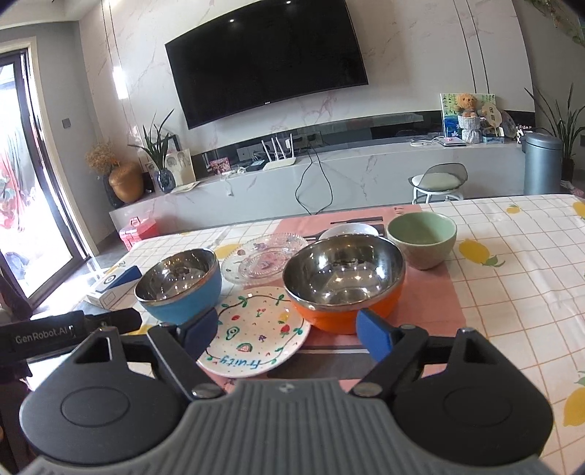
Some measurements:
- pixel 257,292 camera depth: 388 millimeters
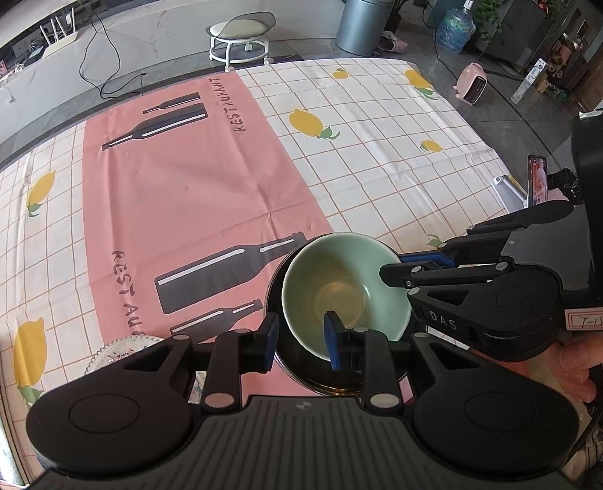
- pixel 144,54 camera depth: 940 millimeters
